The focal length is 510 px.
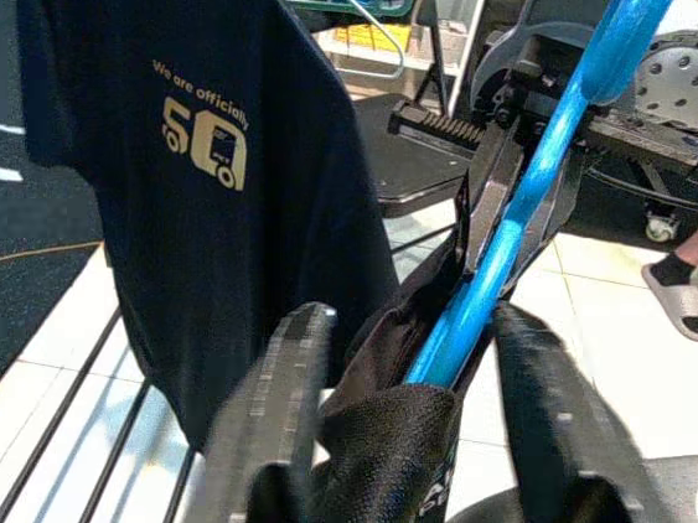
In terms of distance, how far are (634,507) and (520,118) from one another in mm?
144

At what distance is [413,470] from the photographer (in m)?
0.092

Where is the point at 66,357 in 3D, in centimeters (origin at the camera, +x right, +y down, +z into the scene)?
(-54.5, 18.5, 98.4)

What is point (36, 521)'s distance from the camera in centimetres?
80.8

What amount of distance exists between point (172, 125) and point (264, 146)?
0.124m

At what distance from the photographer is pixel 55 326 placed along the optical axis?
1.030m

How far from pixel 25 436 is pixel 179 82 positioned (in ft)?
2.514

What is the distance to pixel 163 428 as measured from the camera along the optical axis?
0.929 metres

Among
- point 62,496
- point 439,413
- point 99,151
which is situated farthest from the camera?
point 62,496

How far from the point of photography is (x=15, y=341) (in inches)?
38.25

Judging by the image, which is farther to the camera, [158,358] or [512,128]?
[158,358]

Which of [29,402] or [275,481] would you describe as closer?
[275,481]

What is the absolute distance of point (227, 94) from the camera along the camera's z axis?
0.382 m

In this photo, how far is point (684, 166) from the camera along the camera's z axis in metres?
0.152

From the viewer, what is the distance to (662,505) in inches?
2.35

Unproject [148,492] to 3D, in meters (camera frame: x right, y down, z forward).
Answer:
(-0.339, 0.391, 0.859)

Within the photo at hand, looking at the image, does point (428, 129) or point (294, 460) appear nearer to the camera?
point (294, 460)

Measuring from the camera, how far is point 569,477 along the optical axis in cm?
6.5

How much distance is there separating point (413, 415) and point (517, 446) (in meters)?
0.023

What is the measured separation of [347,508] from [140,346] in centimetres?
69.8

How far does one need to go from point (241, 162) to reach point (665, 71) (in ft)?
0.953

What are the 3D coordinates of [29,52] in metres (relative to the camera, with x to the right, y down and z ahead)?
(-0.270, -0.177, 0.429)

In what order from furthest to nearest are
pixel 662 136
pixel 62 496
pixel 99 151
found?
pixel 62 496
pixel 99 151
pixel 662 136
